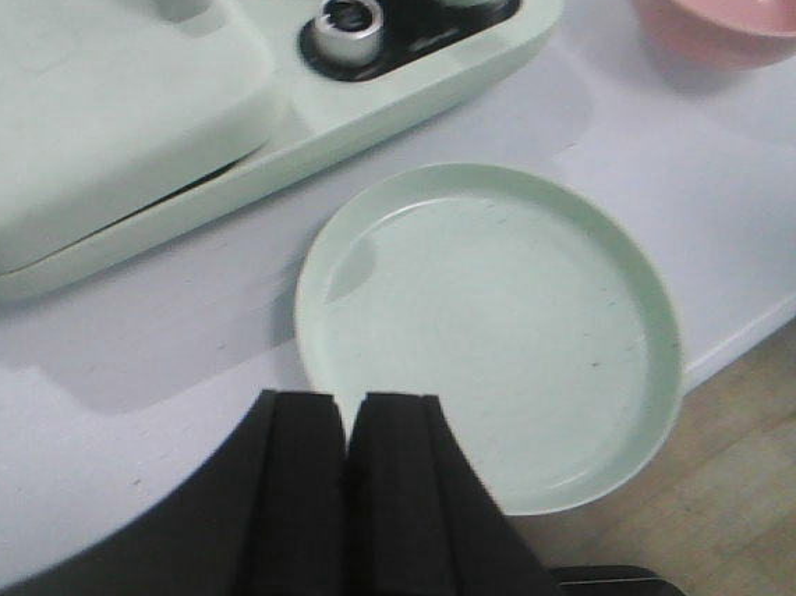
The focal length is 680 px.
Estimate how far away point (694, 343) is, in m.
0.356
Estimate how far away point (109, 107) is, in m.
0.271
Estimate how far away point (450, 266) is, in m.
0.362
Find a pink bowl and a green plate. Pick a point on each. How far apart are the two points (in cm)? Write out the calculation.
Pink bowl: at (729, 25), depth ~ 37.0 cm
Green plate: at (476, 286), depth ~ 35.8 cm
Difference across the image ~ 19.7 cm
Depth difference = 37.0 - 35.8 = 1.2 cm
Straight-line distance = sqrt(difference across the image**2 + depth difference**2) = sqrt(19.7**2 + 1.2**2) = 19.7 cm
